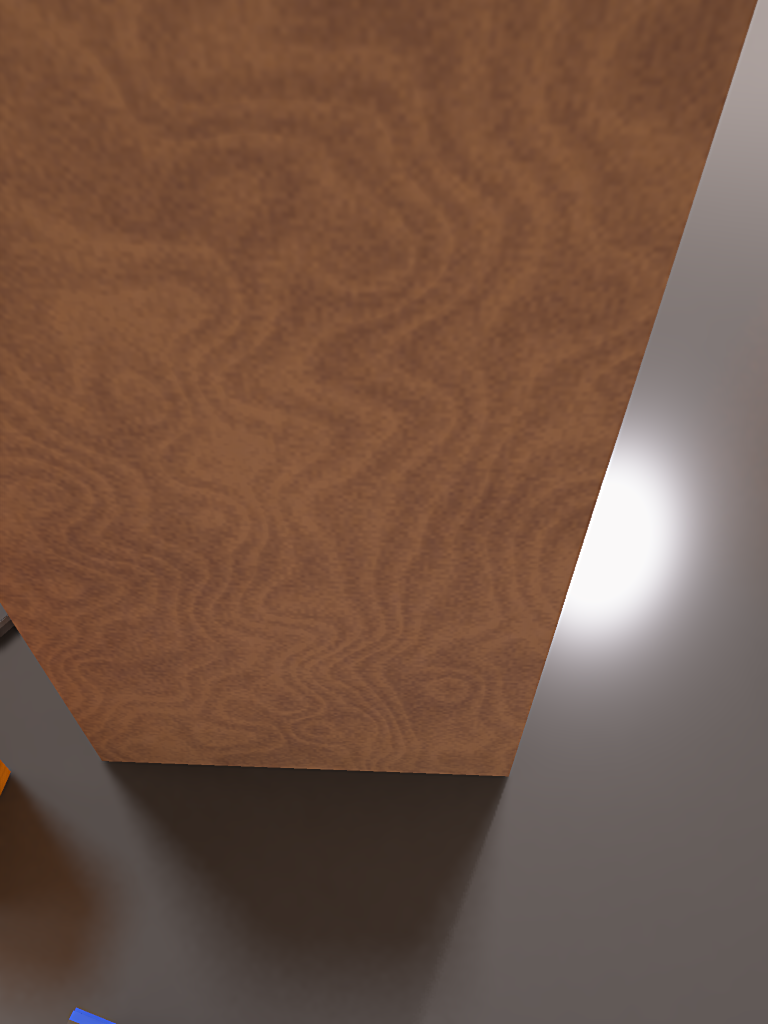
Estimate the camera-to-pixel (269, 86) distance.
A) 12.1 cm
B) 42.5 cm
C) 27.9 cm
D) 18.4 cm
A
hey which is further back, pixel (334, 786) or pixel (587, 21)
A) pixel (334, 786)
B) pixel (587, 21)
A
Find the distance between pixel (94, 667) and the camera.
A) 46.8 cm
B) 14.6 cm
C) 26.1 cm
C
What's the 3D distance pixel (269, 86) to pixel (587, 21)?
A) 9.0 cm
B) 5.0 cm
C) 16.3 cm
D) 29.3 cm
B
